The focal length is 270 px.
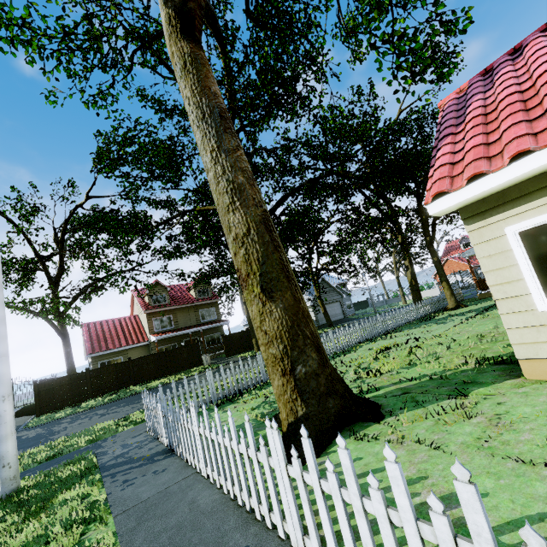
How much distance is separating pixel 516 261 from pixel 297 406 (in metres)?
4.24

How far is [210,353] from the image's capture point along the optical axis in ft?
94.2

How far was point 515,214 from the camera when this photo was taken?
4.37m

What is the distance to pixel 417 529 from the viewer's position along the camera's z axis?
5.09 ft

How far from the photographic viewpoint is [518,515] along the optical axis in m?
2.21

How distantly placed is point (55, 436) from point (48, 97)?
15.8 m

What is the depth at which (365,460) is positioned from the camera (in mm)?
3502

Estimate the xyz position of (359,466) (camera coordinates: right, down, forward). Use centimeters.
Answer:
(107, 241, 342)

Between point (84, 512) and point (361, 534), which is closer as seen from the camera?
point (361, 534)

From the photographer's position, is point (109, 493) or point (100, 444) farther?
point (100, 444)

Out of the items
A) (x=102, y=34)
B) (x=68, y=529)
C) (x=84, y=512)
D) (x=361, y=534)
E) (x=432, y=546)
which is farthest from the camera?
(x=102, y=34)

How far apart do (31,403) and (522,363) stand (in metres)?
46.9

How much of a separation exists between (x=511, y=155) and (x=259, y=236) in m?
4.02

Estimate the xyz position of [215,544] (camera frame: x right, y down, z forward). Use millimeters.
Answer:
(-593, 2780, 2811)

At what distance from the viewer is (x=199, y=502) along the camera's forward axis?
360 centimetres

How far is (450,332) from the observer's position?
33.2 ft

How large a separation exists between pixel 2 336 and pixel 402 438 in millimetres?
8217

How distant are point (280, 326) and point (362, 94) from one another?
25.5 meters

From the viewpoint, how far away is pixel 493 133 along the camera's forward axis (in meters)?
4.78

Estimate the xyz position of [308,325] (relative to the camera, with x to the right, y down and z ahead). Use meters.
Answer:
(0.65, 0.94, 4.98)

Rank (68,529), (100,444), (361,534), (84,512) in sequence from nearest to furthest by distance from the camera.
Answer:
(361,534)
(68,529)
(84,512)
(100,444)

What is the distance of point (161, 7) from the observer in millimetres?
6922

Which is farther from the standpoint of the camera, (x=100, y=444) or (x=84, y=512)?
(x=100, y=444)
